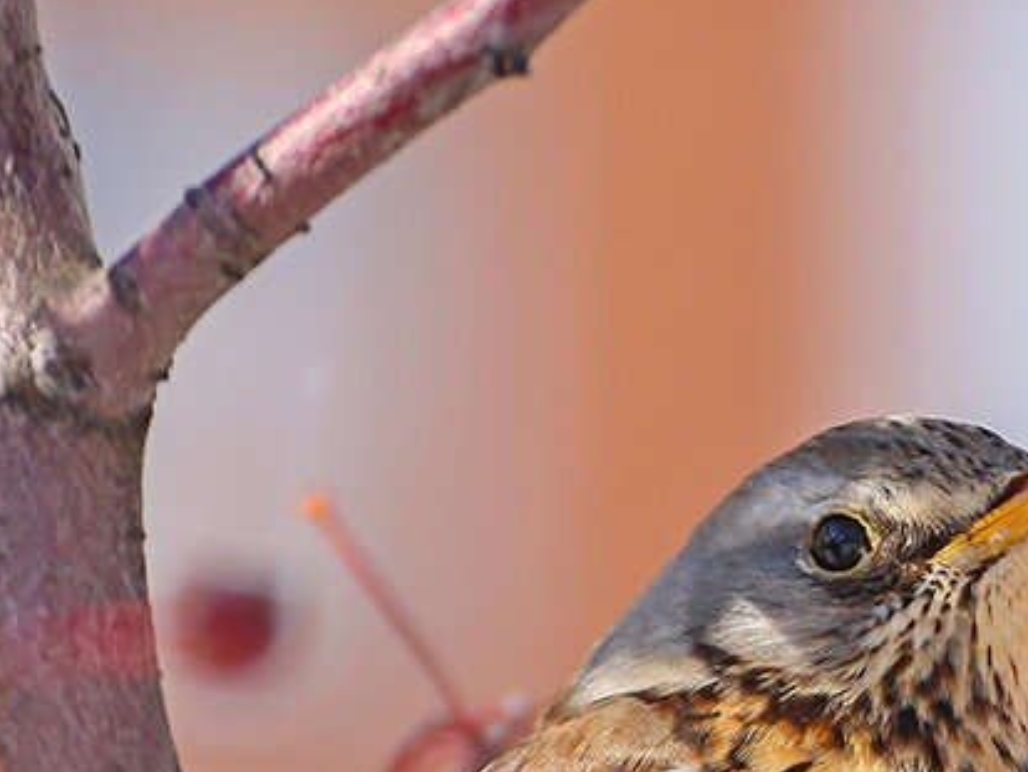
how long is the berry stem at pixel (381, 594) actually, not in the image
Options: 19 mm | 35 mm
35 mm
Tell me the distance from the viewpoint to the berry stem at pixel (381, 594).
Options: 583 mm | 128 mm | 273 mm | 1246 mm
583 mm
